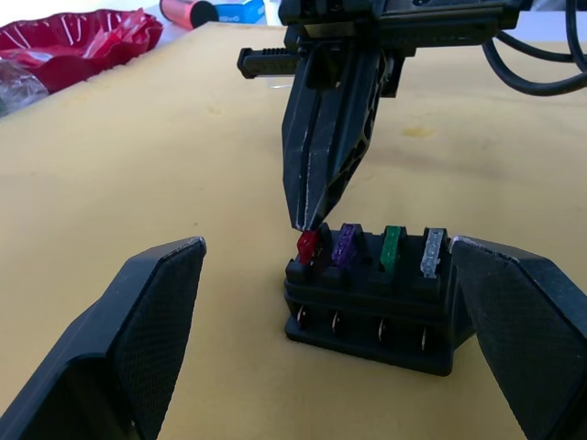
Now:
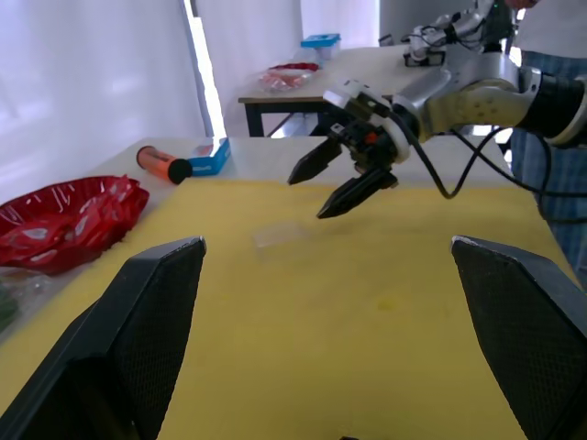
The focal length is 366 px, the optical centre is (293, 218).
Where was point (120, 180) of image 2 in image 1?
[135, 13]
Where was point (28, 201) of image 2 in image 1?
[36, 24]
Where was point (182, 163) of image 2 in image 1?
[207, 7]
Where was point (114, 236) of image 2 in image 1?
[118, 58]
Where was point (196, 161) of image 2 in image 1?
[224, 9]
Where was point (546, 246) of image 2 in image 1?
out of view
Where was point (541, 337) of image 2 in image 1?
on the gripper
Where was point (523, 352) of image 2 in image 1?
on the gripper
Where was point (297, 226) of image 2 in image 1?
hidden
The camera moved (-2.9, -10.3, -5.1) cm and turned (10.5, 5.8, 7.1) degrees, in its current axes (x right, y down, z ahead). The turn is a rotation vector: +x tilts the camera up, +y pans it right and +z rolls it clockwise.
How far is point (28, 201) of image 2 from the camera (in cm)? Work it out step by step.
Match in image 1: (36, 24)
Lens distortion: small
With the camera's turn undone = (36, 24) rotated by (-10.5, -5.8, -7.1) degrees = (-21, 126)
Shift in y = 126 − 201 = -75 px
Pixels from centre = 126 − 218 = -92 px
Depth = (focal length × move down − pixels from centre × move ahead) ÷ shift = (366 × (-10.3) − (-92) × (-5.1)) ÷ (-75) = (-3769.8 − 469.2) ÷ (-75) = -4239 ÷ (-75) = 56.5 cm
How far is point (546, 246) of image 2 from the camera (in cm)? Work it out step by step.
Match in image 1: out of view, so can't triangulate
Depth ≈ 36.1 cm
